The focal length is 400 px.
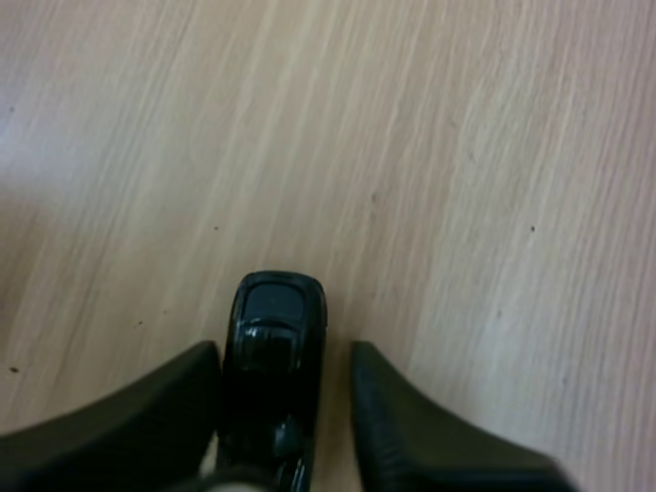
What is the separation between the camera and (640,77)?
5.38 inches

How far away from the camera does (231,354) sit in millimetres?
105

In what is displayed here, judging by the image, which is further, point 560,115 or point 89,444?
point 560,115

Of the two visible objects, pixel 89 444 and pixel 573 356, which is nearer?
pixel 89 444

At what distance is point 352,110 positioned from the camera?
138mm

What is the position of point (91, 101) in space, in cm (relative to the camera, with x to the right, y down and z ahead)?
(-8.6, -5.4, 14.2)

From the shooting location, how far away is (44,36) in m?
0.146

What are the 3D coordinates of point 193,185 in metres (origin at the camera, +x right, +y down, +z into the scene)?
(-0.047, -0.022, 0.136)

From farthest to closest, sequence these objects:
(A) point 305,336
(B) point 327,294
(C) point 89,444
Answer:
1. (B) point 327,294
2. (A) point 305,336
3. (C) point 89,444

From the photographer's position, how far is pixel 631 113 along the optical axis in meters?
0.135

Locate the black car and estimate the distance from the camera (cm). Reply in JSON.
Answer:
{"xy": [271, 329], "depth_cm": 10.8}

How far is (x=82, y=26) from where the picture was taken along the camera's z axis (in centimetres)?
14.6

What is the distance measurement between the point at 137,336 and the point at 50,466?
7.9 centimetres

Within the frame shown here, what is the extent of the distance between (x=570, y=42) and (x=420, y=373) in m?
0.127

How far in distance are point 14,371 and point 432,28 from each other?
0.185 m

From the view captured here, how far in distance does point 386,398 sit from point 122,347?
94 mm

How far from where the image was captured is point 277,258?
5.18 inches

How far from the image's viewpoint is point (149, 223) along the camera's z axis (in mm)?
135
